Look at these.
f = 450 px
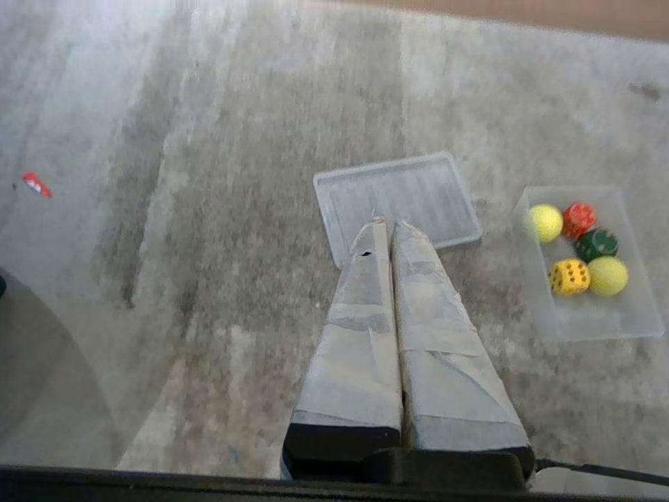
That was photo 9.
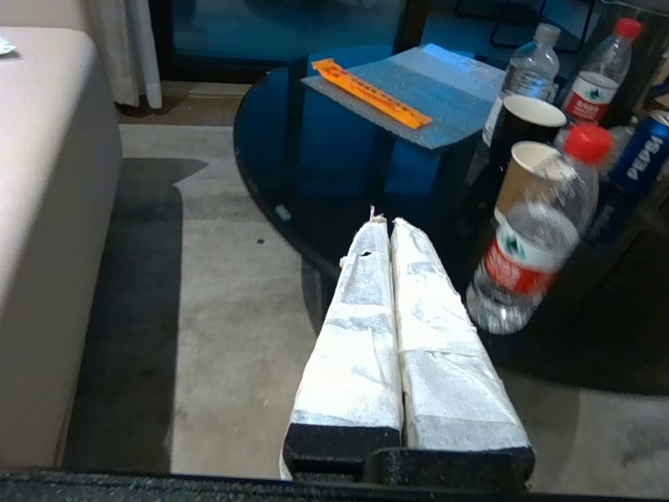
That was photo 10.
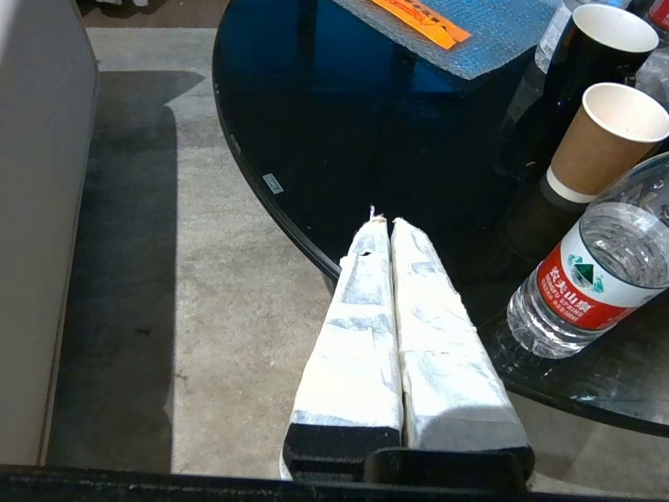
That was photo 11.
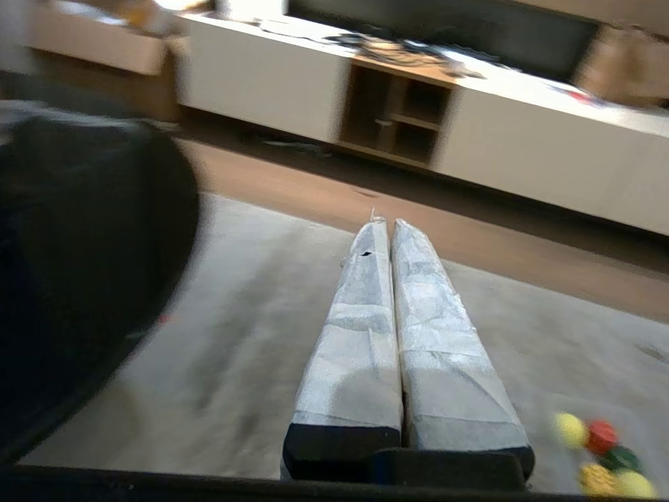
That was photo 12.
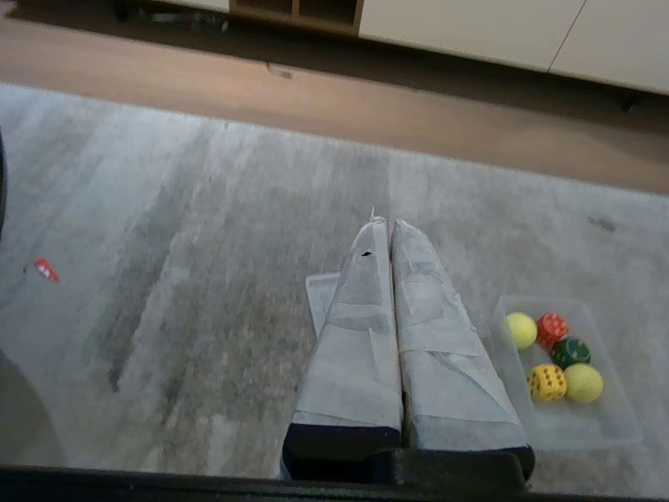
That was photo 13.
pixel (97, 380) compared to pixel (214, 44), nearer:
pixel (97, 380)
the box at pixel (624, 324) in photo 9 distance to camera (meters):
0.759
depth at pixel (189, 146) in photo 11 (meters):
1.057
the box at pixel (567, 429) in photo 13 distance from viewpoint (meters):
0.759
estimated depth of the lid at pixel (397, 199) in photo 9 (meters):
0.820
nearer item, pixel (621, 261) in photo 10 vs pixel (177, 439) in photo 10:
pixel (621, 261) in photo 10
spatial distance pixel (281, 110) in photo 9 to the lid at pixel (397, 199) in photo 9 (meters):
0.287
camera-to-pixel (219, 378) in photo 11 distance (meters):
0.757
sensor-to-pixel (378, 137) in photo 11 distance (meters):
0.489
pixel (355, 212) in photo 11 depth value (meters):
0.424
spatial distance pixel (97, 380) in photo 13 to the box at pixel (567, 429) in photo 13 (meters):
0.785
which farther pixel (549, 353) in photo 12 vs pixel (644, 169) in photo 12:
pixel (644, 169) in photo 12
